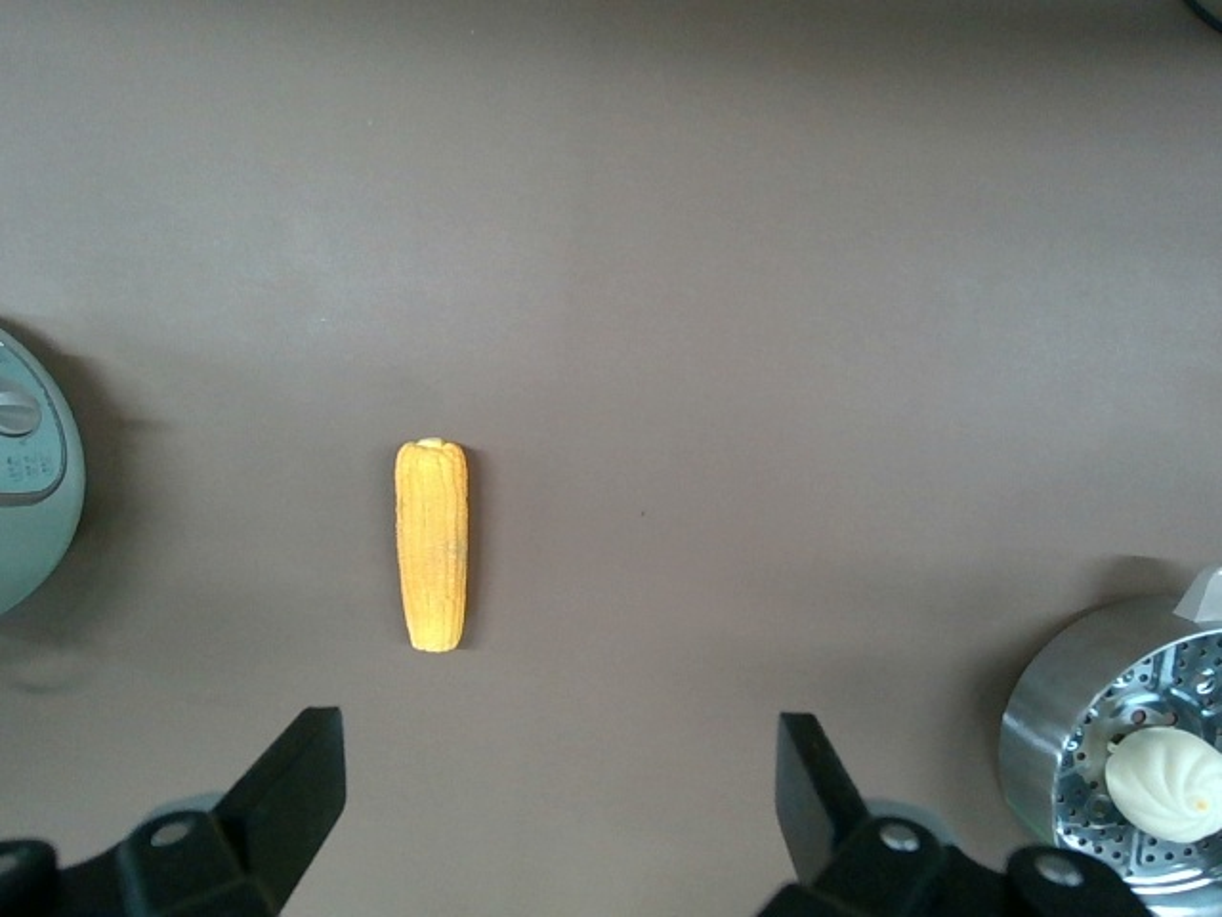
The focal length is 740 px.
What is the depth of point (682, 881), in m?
0.588
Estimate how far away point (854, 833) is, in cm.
10.8
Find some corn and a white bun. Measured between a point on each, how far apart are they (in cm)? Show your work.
Corn: at (436, 545), depth ~ 52.5 cm
White bun: at (1163, 774), depth ~ 51.5 cm
Gap in the image plane ~ 53.7 cm
Depth gap = 52.5 - 51.5 = 1.0 cm
Distance = sqrt(gap in the image plane**2 + depth gap**2) = sqrt(53.7**2 + 1.0**2) = 53.7 cm
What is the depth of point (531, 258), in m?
0.542
